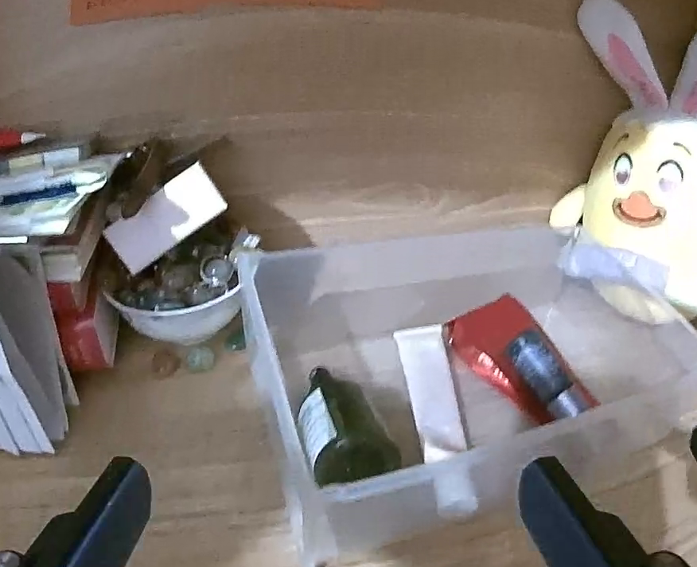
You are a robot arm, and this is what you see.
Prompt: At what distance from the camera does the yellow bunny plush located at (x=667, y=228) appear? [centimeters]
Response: ~30.7 centimeters

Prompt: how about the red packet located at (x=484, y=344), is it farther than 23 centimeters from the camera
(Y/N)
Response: Y

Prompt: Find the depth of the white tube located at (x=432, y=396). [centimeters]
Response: ~28.1 centimeters

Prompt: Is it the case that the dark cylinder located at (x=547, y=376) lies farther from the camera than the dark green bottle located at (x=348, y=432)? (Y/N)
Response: Y

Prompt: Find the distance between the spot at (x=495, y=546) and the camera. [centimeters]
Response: ~21.4 centimeters

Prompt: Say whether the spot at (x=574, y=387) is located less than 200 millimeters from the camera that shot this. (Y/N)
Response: N

